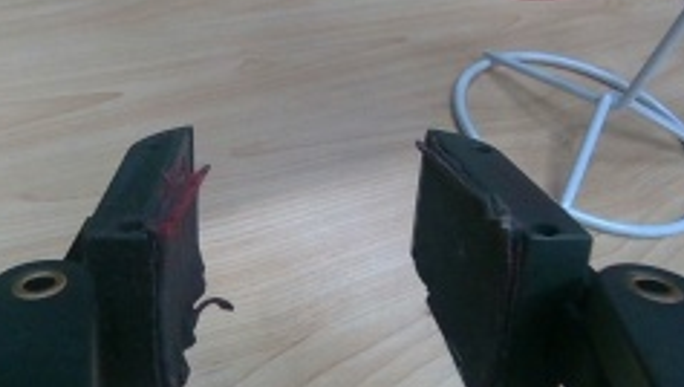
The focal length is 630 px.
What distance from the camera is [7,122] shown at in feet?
0.837

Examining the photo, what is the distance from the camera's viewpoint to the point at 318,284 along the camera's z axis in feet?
0.794

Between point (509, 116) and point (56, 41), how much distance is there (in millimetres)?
241

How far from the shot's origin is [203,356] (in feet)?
0.687

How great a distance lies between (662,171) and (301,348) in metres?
0.228

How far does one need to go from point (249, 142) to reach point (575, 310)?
0.721 ft

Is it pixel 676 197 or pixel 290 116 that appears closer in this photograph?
pixel 290 116

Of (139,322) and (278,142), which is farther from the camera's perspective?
(278,142)

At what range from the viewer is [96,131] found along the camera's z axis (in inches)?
10.44

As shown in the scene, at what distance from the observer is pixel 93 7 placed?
12.82 inches

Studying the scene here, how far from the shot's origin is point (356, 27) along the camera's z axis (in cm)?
37.5

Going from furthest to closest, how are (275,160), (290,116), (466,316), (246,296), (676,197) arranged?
(676,197), (290,116), (275,160), (246,296), (466,316)

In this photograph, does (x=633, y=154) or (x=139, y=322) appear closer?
(x=139, y=322)

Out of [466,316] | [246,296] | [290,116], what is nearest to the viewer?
[466,316]

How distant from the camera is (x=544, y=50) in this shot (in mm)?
409

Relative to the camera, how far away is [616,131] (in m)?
0.364

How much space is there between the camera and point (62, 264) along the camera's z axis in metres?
0.071

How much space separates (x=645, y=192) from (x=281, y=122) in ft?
0.602

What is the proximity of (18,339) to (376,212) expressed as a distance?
0.728 feet

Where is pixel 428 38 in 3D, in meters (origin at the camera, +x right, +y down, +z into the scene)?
(0.051, -0.093, 0.386)

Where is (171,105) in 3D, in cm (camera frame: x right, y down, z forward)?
(-8.1, -4.2, 28.9)

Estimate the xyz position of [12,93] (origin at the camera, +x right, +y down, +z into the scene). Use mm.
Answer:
(-151, -45, 267)

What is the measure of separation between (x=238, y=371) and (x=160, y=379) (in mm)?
138
